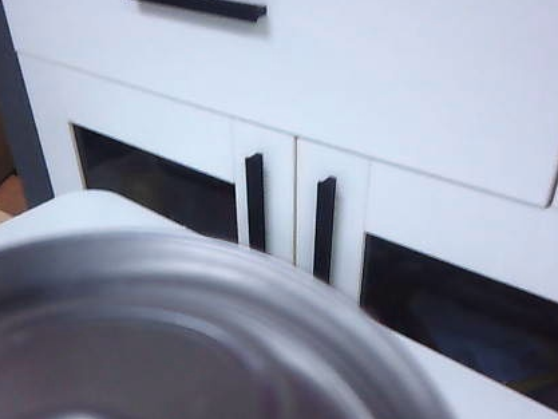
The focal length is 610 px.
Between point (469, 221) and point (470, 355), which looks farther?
point (470, 355)

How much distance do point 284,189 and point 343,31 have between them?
0.16 metres

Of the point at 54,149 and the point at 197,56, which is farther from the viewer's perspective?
the point at 54,149

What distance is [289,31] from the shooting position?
0.47m

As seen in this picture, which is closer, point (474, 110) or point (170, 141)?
point (474, 110)

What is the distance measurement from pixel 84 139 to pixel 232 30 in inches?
11.63

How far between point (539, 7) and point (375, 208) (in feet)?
0.63

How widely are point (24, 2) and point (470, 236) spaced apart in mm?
523

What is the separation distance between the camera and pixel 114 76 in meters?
0.63

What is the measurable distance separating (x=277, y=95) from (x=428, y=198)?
149mm

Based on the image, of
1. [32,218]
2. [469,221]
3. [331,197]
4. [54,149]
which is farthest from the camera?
[54,149]

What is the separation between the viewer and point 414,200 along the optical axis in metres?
0.48

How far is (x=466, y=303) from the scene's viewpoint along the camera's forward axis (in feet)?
1.62

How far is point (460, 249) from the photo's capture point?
1.552 feet

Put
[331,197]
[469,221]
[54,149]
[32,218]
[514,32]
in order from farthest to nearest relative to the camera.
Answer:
[54,149] > [32,218] > [331,197] > [469,221] > [514,32]

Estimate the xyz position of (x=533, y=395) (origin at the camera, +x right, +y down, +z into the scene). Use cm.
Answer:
(20.2, 14.9, 49.7)

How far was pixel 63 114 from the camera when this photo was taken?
71.8 cm

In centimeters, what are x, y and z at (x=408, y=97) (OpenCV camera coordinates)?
(9.1, -7.9, 44.1)

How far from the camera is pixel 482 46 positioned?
0.40 metres

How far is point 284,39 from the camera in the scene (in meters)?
0.48

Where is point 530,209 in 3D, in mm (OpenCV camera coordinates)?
(169, 0, 426)

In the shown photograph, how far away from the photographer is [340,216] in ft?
1.74

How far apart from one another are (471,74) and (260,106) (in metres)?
0.18
